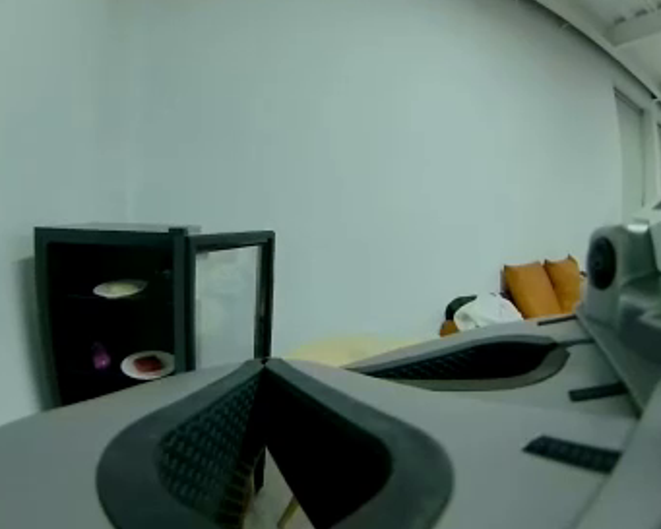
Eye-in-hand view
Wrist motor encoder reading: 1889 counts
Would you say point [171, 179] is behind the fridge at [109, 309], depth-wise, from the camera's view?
yes
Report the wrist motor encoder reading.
The wrist motor encoder reads 1889 counts.
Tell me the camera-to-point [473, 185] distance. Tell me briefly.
Point [473, 185] lies at roughly 163 centimetres from the camera.
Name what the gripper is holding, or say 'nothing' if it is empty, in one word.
Nothing
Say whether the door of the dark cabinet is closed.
No, it's open.
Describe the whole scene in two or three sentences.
A gripper with dark, textured fingers is in the foreground of a room with plain pale walls. To the left is a small dark cabinet, like a mini fridge, with its glass door open and plates on its shelves. On the right, orange-brown cushions and a white cloth-like item sit in the background behind pale robot parts.
